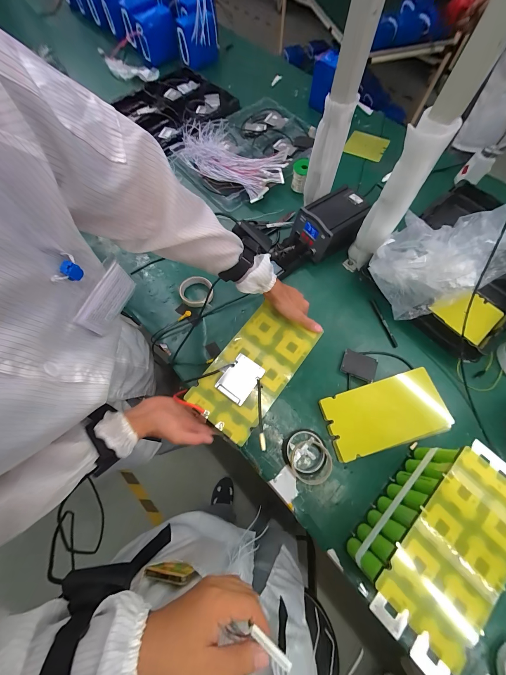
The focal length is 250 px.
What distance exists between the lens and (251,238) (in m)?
0.430

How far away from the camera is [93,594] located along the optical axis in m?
0.280

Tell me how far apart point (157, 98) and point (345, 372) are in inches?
48.75

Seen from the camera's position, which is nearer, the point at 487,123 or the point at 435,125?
the point at 435,125

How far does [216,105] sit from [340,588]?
207.0 centimetres

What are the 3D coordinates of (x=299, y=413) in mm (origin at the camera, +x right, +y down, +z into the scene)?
(109, 176, 592)

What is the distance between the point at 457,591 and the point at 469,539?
0.240 ft

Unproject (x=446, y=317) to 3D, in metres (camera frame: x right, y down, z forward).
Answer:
(0.454, -0.047, 0.597)

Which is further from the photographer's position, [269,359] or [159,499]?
[159,499]

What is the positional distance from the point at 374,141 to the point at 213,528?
128.9cm

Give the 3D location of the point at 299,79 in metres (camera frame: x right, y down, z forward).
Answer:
(0.179, -0.997, 0.981)

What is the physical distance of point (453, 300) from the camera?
591mm

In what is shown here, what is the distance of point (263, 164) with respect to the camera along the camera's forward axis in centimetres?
82.8

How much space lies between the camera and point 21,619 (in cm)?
24.0

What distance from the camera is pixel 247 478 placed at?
3.756ft

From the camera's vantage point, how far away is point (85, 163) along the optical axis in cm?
24.4

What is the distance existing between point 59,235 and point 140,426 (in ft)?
0.929

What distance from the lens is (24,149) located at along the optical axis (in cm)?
19.4

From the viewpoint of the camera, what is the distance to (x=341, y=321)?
0.703 m

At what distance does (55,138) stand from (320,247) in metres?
0.600

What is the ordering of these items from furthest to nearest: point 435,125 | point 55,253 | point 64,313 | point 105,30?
1. point 105,30
2. point 435,125
3. point 64,313
4. point 55,253

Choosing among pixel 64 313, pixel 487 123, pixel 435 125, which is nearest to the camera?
pixel 64 313

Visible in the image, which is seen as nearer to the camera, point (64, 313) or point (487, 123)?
point (64, 313)
